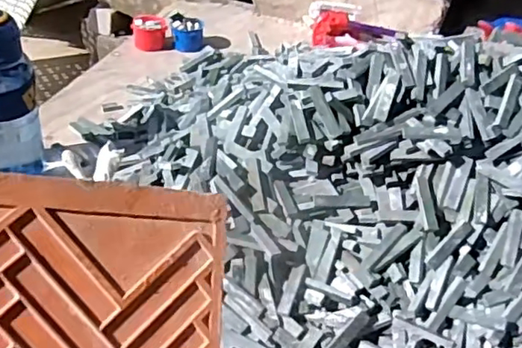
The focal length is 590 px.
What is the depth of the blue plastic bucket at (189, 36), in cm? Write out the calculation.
Endpoints: (187, 17), (187, 53)
True size ≈ 7.3 cm
Apparent size = 53 - 17 = 36 px
Distance from the camera = focal length · true size / apparent size = 590 · 7.3 / 36 = 119.6 cm
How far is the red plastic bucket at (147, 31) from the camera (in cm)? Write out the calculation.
Endpoints: (149, 15), (149, 52)
True size ≈ 7.3 cm
Apparent size = 52 - 15 = 37 px
Distance from the camera = focal length · true size / apparent size = 590 · 7.3 / 37 = 116.4 cm
